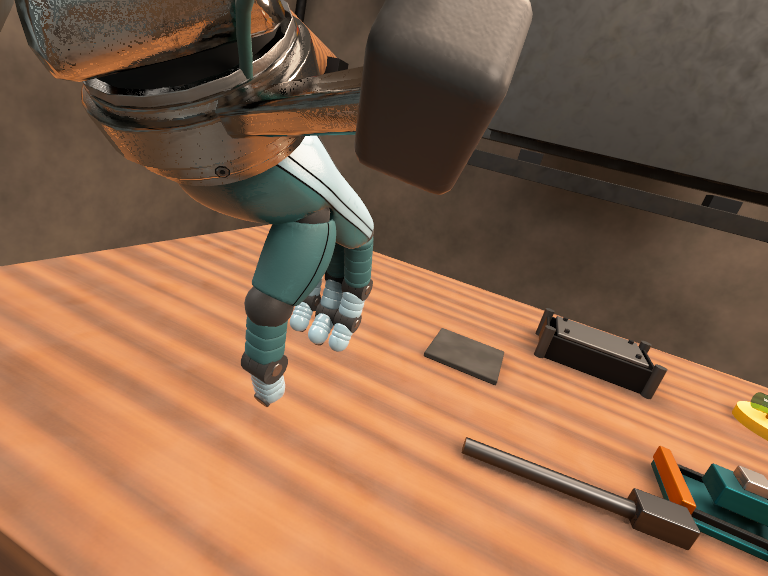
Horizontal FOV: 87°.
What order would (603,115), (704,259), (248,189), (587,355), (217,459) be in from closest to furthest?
(248,189)
(217,459)
(587,355)
(603,115)
(704,259)

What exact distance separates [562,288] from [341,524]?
2.74 metres

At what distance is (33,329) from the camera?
1.310ft

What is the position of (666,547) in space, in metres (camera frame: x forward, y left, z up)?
(0.335, -0.234, -0.215)

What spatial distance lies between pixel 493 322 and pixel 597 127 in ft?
4.91

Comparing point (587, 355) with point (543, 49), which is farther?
point (543, 49)

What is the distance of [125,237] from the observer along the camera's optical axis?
225.9cm

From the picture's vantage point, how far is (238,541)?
0.836 ft

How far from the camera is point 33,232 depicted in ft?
6.00

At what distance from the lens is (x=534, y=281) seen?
109.55 inches

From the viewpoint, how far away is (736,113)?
159.3 cm

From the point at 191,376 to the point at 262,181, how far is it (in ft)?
1.07

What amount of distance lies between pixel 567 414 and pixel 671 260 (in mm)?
2515

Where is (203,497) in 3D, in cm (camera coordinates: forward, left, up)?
(27.7, 12.4, -14.4)

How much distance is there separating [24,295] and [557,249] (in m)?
2.73

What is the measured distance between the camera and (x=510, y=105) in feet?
6.15

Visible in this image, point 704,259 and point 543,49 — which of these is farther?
point 704,259

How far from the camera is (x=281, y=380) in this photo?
0.18m

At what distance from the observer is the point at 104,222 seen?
2119 millimetres

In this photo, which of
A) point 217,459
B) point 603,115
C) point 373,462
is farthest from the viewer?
point 603,115

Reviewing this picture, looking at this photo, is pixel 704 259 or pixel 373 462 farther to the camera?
pixel 704 259

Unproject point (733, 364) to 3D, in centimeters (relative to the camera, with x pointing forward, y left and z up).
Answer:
(247.3, -214.3, -46.9)

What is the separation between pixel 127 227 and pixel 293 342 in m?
2.23
